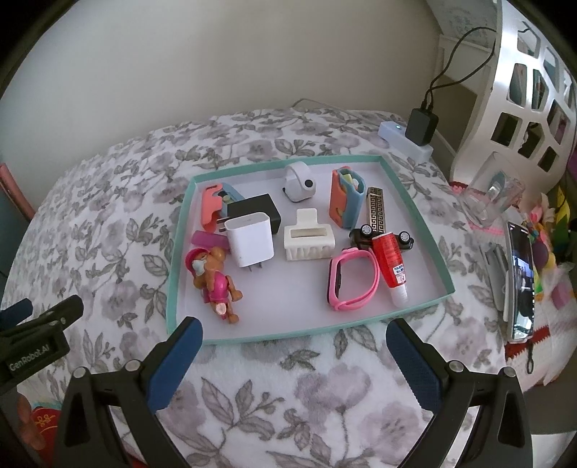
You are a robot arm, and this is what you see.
(1) Kindly provide the distance between the pink toy dog at 213,281 and the black adapter at 418,130. (in centimetres)
Solution: My estimate is 40.8 centimetres.
(2) Kindly provide the distance between the toy car at 364,234 and the red tube at 391,265. (in centimetres)
Solution: My estimate is 4.3 centimetres.
(3) Kindly provide the distance between point 166,222 and the white charger at 251,239. (in centimetres)
Solution: My estimate is 17.7 centimetres.
(4) Kindly provide the distance between the teal-rimmed white tray at 435,254 and the white hair clip at 308,239. (in centimetres)
Solution: My estimate is 15.0 centimetres.
(5) Kindly provide the distance between point 454,268 and point 313,429. (in centimetres)
Solution: My estimate is 25.1 centimetres.
(6) Kindly provide the distance between point 453,347 and point 216,385. (in centimetres)
Solution: My estimate is 25.5 centimetres.
